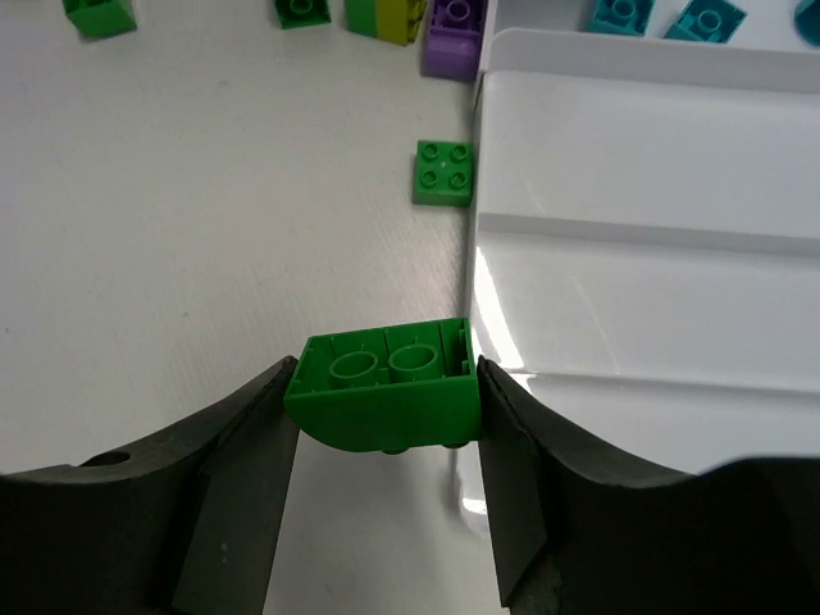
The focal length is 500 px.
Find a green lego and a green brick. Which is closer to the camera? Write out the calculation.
Green lego: at (391, 390), depth ≈ 11.5 cm
Green brick: at (112, 22), depth ≈ 30.0 cm
Depths: 11.5 < 30.0
Closer: green lego
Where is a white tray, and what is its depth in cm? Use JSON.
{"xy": [645, 288], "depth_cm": 28.6}
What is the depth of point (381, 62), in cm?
30.8
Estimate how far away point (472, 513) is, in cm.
26.8
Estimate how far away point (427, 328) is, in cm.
14.4
